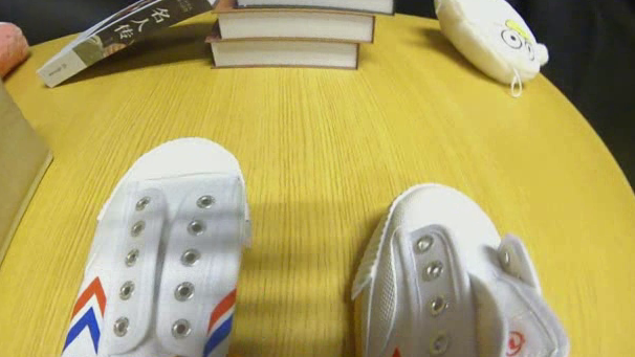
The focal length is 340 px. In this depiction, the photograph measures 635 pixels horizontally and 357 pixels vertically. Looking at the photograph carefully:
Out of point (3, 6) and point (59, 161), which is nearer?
point (59, 161)

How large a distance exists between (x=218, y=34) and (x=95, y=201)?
0.868 feet

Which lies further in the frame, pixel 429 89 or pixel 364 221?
pixel 429 89

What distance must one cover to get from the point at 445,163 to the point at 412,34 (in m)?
0.370

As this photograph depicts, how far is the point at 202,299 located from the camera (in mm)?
128

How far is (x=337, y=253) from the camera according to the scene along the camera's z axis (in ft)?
0.681

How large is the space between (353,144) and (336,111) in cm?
5.5

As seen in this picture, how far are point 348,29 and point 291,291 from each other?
0.320m

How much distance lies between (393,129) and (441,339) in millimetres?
235

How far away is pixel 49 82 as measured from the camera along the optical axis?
35.2 centimetres

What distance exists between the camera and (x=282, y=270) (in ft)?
0.643

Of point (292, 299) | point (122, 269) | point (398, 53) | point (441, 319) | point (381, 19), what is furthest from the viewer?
point (381, 19)

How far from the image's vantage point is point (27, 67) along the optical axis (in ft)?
1.459

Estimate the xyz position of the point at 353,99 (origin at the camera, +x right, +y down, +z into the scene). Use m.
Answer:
(0.040, -0.090, 0.342)

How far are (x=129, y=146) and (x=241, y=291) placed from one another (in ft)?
0.615

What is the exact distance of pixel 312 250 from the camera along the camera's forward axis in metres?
0.208

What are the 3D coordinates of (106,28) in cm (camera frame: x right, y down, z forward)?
(-22.6, -21.9, 31.8)

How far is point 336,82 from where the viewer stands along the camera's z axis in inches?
14.45

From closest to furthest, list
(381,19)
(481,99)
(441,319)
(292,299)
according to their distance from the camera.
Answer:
(441,319), (292,299), (481,99), (381,19)

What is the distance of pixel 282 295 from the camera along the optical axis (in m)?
0.184

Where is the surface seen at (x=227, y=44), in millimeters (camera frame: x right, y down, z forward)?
(-89, -180, 361)

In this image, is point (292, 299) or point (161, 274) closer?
point (161, 274)

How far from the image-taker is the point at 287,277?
0.193 meters
